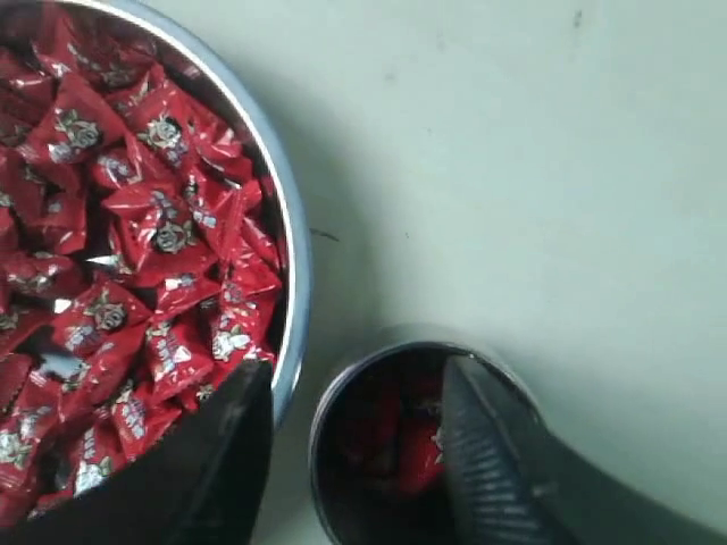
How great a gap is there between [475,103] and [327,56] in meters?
0.067

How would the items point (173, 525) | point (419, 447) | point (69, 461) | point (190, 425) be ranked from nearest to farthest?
point (173, 525) < point (190, 425) < point (419, 447) < point (69, 461)

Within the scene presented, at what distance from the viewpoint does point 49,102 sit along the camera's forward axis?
9.12 inches

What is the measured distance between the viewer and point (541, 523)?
6.3 centimetres

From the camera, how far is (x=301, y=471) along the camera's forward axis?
22.9 centimetres

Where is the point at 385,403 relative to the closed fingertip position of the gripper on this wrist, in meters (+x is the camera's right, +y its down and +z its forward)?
(0.009, 0.024, 0.084)

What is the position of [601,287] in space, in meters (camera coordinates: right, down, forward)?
(0.097, 0.016, 0.228)

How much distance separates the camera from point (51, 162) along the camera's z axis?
22.3cm

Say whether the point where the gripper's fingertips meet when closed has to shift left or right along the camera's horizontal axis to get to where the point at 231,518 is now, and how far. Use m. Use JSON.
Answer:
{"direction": "left", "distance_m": 0.019}

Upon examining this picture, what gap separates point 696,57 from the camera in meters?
0.233

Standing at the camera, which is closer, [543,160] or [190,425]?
[190,425]

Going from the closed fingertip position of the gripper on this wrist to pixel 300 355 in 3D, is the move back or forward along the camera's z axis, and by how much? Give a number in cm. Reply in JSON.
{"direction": "forward", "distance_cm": 7.5}

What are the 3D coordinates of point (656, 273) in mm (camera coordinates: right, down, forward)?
(118, 10, 227)

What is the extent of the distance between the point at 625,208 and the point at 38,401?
0.245m

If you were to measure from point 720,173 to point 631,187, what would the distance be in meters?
0.036

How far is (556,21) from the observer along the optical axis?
0.783ft

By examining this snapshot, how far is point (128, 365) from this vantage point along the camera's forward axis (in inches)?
8.64

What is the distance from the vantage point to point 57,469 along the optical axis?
0.734 feet

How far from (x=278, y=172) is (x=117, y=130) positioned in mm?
71

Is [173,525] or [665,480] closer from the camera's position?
[173,525]

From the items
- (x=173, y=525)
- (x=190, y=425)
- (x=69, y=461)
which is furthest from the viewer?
(x=69, y=461)

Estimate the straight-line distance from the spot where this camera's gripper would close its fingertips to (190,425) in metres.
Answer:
0.042

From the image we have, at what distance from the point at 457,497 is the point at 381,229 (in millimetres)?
142

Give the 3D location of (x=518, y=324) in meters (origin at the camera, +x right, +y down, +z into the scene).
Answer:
(0.064, 0.031, 0.229)

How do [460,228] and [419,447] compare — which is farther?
[460,228]

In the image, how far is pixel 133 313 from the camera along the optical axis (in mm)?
229
